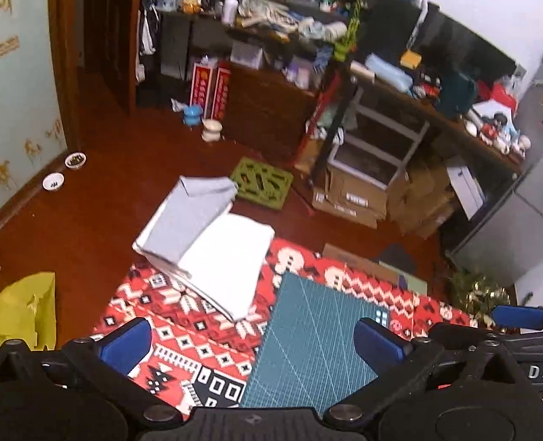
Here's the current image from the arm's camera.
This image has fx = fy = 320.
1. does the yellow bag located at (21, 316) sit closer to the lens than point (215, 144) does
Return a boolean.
true
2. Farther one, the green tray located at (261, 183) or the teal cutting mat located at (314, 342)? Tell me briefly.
The green tray.
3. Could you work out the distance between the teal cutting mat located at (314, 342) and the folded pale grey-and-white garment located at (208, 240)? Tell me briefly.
Estimated: 32.5cm.
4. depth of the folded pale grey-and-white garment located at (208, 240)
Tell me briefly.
Estimated at 69.9cm.
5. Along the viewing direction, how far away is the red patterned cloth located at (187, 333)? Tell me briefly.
Close to 57.8cm.
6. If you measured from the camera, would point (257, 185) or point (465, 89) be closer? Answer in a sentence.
It looks like point (465, 89) is nearer.
